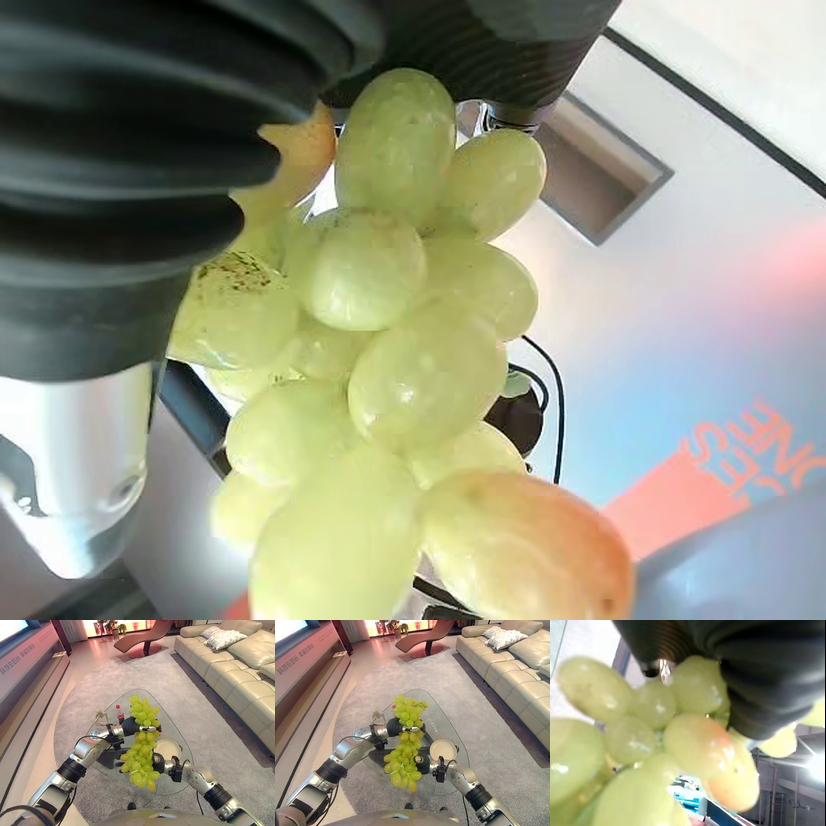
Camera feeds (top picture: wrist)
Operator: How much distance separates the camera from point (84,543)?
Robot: 72 mm
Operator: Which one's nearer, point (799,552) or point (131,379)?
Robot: point (131,379)
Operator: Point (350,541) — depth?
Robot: 65 mm
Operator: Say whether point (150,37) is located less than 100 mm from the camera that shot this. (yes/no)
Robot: yes
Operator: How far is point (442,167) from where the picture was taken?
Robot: 88 mm
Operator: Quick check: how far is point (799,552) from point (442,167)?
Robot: 169 mm
